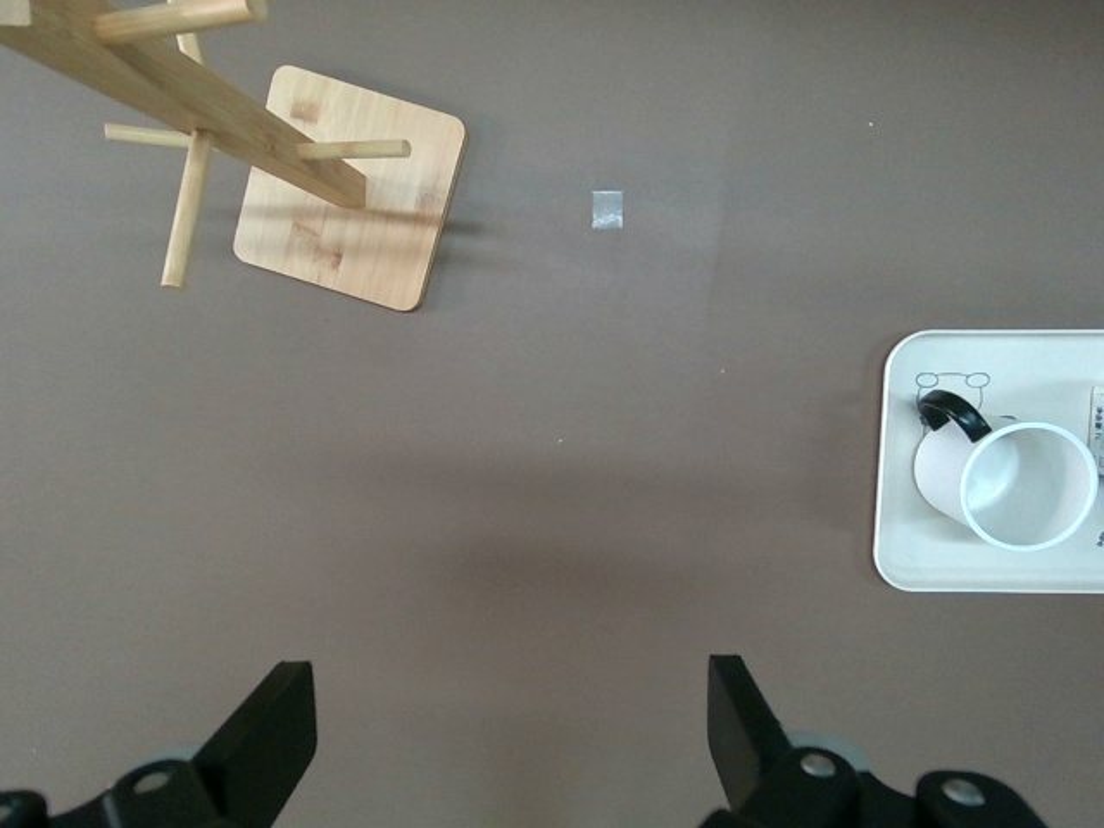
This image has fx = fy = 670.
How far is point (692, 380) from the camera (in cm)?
55.3
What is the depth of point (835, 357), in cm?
54.6
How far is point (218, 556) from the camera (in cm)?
59.0
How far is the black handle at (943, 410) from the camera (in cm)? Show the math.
Physical size ≈ 5.5 cm
Endpoints: (917, 402), (989, 426)
Size in the image = √((989 − 917)² + (426 − 402)²) = 76 px
Distance from the camera = focal length × physical size / size in the image = 670 × 5.5 / 76 = 48.5 cm
